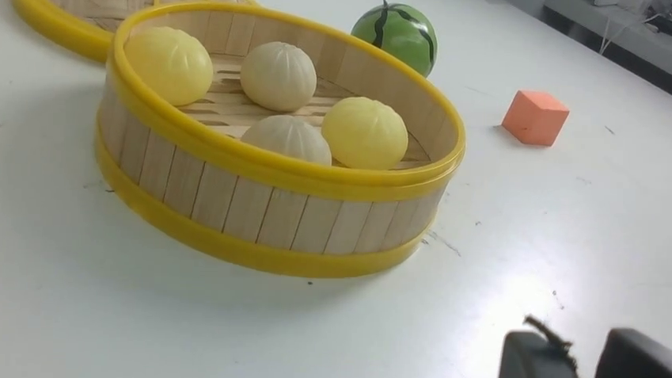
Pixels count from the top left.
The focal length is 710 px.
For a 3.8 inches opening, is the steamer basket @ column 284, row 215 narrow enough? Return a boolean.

false

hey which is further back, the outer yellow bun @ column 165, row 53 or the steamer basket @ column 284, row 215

outer yellow bun

